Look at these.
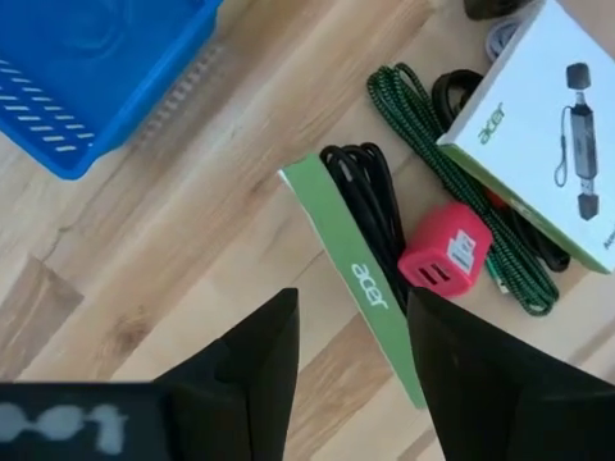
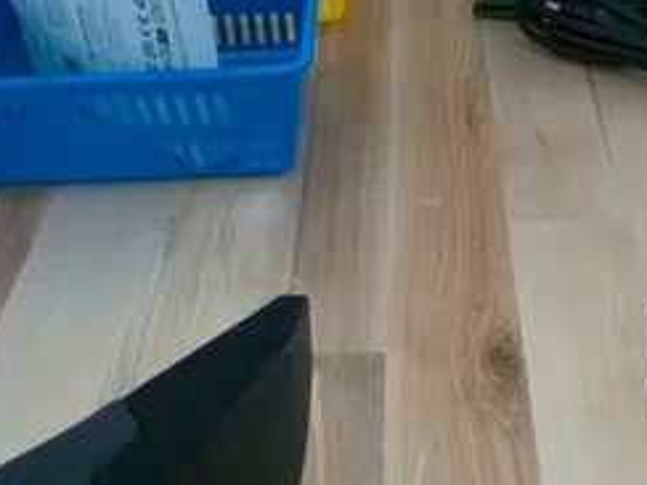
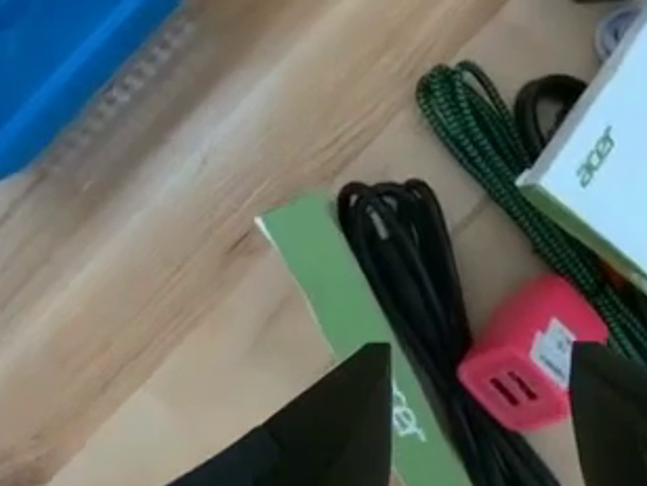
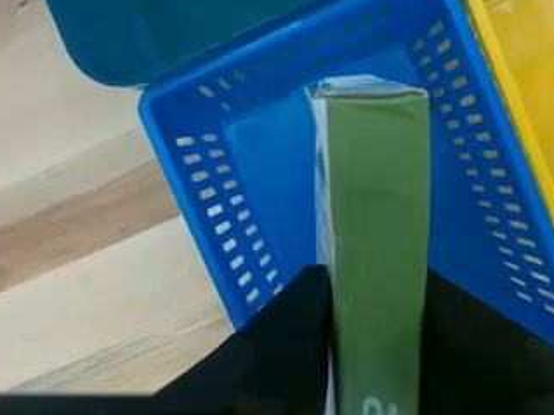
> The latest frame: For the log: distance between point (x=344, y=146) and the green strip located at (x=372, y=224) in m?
0.012 m.
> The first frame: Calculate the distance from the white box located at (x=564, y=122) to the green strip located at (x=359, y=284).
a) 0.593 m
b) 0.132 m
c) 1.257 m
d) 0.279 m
b) 0.132 m
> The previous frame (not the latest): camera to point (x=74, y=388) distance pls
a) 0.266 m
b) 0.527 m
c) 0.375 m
a) 0.266 m
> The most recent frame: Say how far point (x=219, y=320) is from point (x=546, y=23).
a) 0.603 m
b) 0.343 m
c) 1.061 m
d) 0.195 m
d) 0.195 m
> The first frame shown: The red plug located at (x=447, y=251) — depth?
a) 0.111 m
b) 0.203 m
b) 0.203 m
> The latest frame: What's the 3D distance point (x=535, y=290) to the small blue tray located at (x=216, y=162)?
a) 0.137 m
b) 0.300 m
a) 0.137 m
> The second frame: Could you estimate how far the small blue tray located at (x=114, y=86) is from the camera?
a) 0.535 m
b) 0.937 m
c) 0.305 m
c) 0.305 m
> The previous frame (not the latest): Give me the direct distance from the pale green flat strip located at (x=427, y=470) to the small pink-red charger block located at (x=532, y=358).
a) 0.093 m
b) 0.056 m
b) 0.056 m
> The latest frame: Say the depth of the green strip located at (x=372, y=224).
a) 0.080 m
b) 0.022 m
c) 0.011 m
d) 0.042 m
a) 0.080 m
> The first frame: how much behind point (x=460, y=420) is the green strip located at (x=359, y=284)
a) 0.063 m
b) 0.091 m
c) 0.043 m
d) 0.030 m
b) 0.091 m
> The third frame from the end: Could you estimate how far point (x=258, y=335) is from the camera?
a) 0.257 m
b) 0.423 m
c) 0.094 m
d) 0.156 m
c) 0.094 m
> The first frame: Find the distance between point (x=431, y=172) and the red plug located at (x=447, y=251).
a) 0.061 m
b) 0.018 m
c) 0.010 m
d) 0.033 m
a) 0.061 m
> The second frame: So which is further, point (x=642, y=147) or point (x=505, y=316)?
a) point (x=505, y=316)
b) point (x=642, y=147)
b) point (x=642, y=147)
